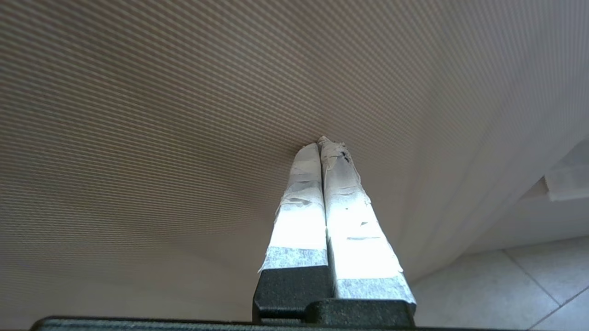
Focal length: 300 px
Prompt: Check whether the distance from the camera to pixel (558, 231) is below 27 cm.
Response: nope

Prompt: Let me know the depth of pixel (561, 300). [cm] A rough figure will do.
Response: Approximately 67 cm.

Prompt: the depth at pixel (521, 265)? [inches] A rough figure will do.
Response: 29 in from the camera.

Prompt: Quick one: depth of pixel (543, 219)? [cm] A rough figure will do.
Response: I'd estimate 53 cm.

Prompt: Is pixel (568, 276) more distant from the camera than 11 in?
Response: yep

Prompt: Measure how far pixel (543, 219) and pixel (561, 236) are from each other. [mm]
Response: Estimated: 229 mm.

